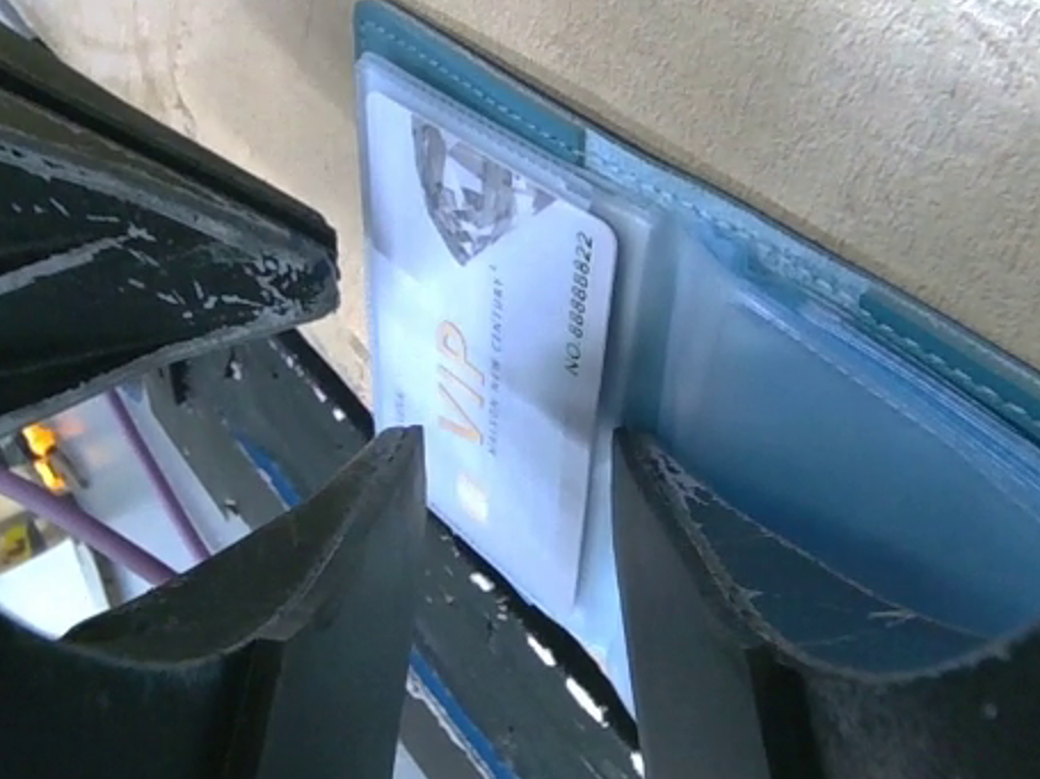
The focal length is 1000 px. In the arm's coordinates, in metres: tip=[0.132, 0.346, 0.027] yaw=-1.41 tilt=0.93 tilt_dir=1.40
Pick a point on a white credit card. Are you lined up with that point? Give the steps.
White credit card: at (490, 250)
Spot straight below the gripper: (567, 428)
Error right in the picture ≈ -0.019 m
Error up in the picture ≈ 0.023 m
Picture right, in the arm's axes = (cos(yaw), sin(yaw)) = (cos(-1.41), sin(-1.41)) = (0.160, -0.987)
Picture up, in the arm's axes = (-sin(yaw), cos(yaw)) = (0.987, 0.160)
Move = error right · picture right + error up · picture up = -0.019 · (0.160, -0.987) + 0.023 · (0.987, 0.160) = (0.020, 0.022) m
Goal = tip + move = (0.132, 0.346) + (0.020, 0.022) = (0.152, 0.368) m
Distance to move = √(0.020² + 0.022²) = 0.030 m
Lined up (within 0.02 m)? 0.030 ≥ 0.02, so no
